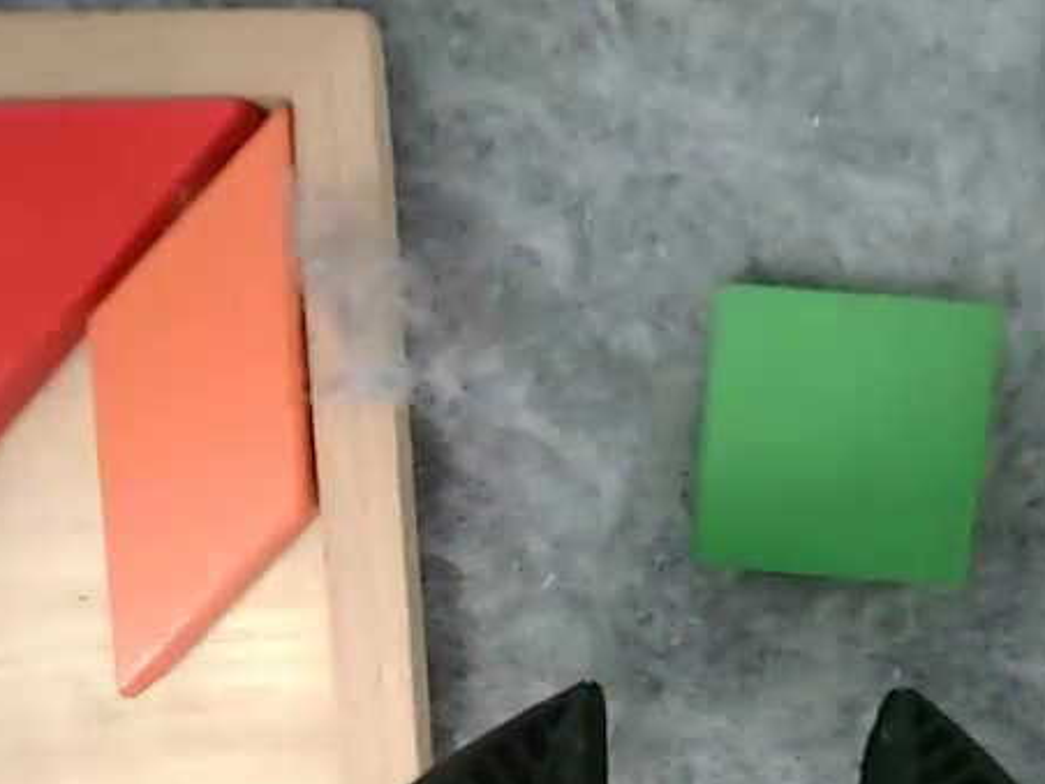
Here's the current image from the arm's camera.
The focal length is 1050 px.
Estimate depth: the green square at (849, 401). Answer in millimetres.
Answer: Roughly 138 millimetres
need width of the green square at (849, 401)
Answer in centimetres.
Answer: Roughly 3.7 centimetres
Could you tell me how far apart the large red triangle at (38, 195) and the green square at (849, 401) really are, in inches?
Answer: Roughly 4.2 inches
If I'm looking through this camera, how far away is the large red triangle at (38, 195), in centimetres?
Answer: Roughly 13.5 centimetres
